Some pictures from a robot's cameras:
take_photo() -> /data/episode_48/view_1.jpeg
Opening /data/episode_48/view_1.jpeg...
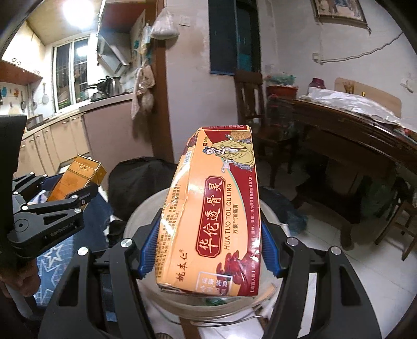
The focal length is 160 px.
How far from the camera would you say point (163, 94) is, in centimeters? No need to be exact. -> 87 cm
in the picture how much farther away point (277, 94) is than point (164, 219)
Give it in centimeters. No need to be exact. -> 122 cm
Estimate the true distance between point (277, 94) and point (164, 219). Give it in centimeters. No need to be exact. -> 161 cm
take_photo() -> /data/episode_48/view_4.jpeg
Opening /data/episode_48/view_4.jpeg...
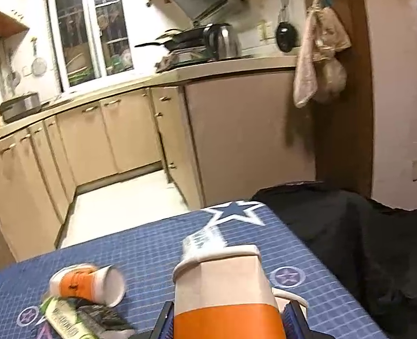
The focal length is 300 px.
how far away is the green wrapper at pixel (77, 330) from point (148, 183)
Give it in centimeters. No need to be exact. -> 207 cm
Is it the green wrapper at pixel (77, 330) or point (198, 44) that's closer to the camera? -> the green wrapper at pixel (77, 330)
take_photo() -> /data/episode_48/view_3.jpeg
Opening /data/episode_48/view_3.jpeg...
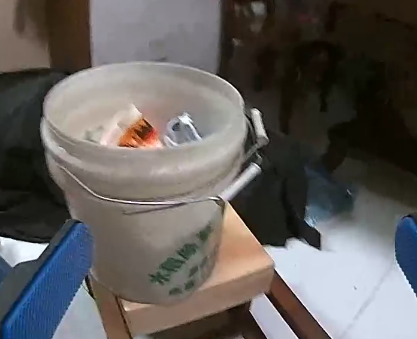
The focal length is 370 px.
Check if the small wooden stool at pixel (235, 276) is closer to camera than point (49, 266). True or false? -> false
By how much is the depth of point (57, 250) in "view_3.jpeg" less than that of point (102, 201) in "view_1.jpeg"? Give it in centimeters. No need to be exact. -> 48 cm
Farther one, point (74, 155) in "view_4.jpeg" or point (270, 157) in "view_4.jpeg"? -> point (74, 155) in "view_4.jpeg"
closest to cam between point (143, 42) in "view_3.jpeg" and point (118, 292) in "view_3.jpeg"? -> point (118, 292) in "view_3.jpeg"
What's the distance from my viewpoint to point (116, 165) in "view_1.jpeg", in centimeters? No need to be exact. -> 110 cm
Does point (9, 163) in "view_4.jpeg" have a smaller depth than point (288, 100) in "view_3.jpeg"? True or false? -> true
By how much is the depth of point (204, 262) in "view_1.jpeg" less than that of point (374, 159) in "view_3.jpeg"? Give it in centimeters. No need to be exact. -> 99 cm
